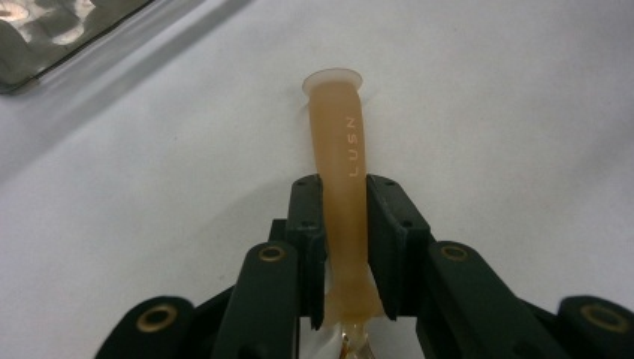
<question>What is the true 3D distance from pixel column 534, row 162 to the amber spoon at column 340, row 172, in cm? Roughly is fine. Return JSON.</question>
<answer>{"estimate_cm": 8}</answer>
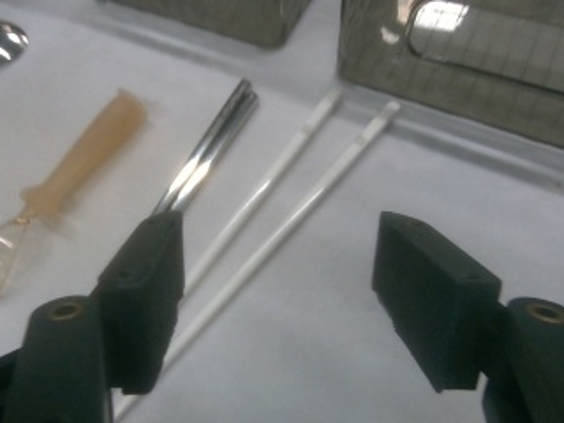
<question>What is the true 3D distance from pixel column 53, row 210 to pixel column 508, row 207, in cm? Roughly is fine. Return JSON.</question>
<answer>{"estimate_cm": 22}</answer>
